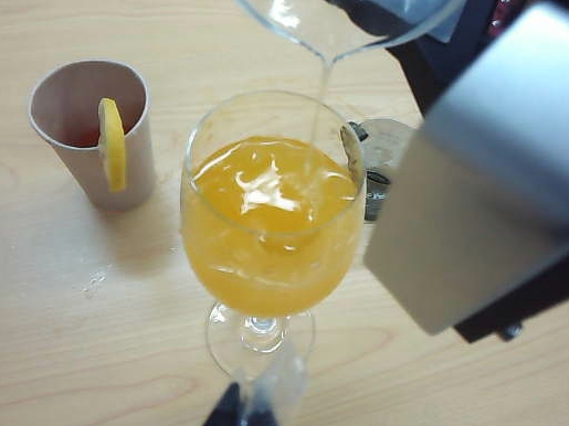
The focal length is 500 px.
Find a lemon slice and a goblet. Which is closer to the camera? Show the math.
Lemon slice: pixel (113, 140), depth ≈ 27.1 cm
Goblet: pixel (271, 214), depth ≈ 18.7 cm
Compare the depths: 18.7 < 27.1
Closer: goblet
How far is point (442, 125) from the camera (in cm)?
7.3
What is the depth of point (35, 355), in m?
0.323
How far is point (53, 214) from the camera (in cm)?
37.5
